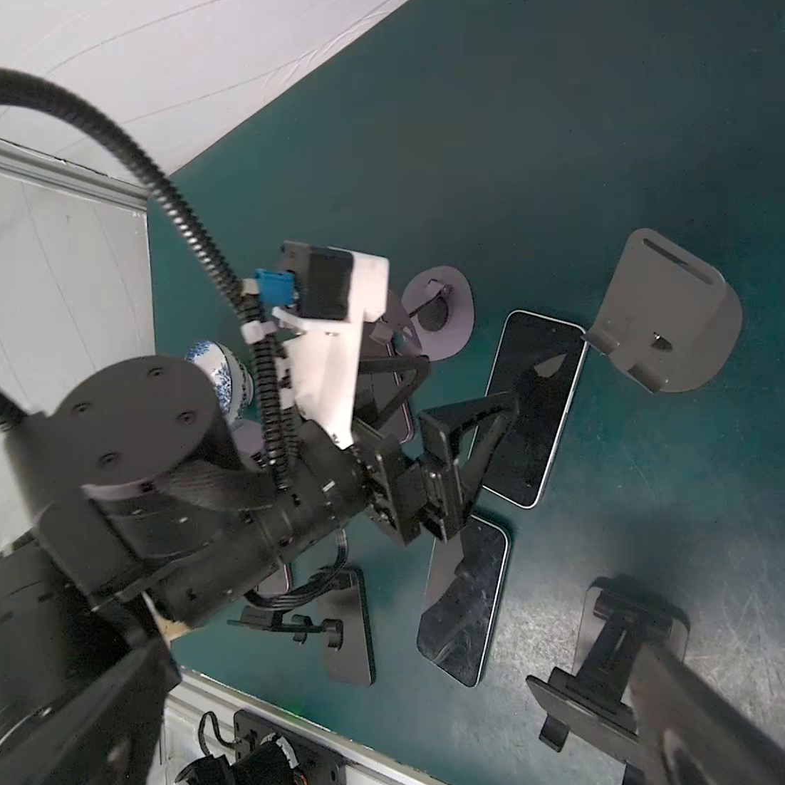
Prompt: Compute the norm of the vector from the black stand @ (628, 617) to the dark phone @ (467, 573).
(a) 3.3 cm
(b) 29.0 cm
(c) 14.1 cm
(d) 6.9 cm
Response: c

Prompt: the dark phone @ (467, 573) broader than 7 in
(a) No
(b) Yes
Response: a

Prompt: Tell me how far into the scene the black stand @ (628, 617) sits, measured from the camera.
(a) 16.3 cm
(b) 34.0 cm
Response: b

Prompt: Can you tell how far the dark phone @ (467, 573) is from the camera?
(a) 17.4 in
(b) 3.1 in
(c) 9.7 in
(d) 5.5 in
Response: a

